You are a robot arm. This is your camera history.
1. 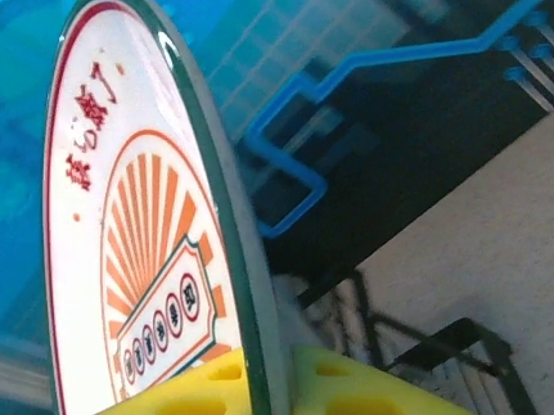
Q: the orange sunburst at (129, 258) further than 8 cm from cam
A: yes
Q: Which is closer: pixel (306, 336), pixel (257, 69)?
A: pixel (257, 69)
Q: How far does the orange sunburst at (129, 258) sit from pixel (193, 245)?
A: approx. 5.7 cm
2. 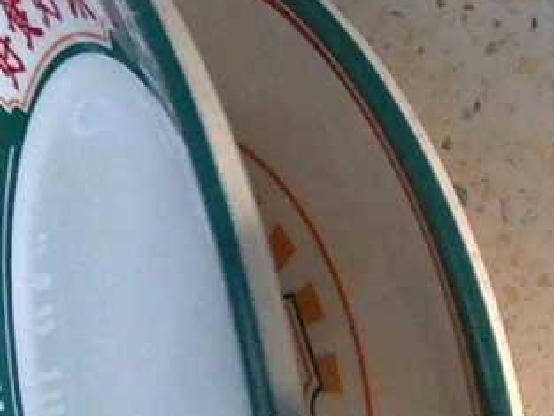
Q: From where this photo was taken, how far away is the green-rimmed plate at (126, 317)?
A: approx. 16.9 cm
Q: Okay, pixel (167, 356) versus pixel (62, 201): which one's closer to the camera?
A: pixel (167, 356)
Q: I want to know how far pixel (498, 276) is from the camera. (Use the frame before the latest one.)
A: approx. 59.5 cm
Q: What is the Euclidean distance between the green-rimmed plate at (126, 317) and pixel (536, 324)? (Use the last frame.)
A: approx. 10.2 cm
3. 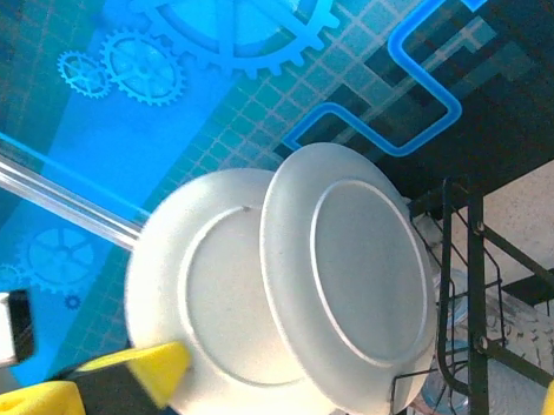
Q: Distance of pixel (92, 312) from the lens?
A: approx. 90.3 cm
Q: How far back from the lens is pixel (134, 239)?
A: approx. 99.0 cm
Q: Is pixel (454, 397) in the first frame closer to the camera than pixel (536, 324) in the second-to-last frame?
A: no
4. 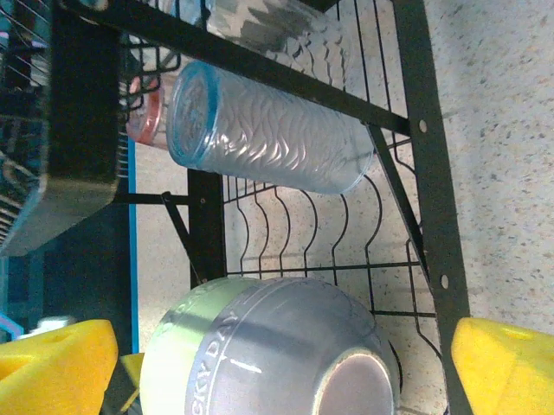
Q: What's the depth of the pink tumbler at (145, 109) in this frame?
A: approx. 26.9 cm
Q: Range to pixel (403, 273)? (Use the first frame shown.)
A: approx. 71.8 cm
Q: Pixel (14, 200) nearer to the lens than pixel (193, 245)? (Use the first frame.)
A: no
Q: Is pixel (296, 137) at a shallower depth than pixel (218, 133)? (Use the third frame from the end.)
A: no
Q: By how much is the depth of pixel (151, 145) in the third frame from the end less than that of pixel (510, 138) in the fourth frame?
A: 8.0 cm
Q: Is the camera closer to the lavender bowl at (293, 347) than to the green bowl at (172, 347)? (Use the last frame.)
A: yes
